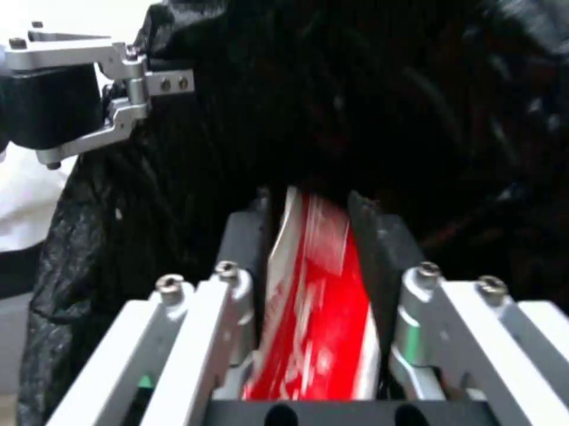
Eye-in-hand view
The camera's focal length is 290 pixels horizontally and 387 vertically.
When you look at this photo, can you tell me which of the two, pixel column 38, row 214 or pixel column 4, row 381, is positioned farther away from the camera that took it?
The farther one is pixel column 4, row 381.
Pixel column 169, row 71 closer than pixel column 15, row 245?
yes
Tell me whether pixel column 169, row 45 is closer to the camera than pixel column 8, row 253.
yes
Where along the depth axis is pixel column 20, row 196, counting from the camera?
It's 431 mm away.
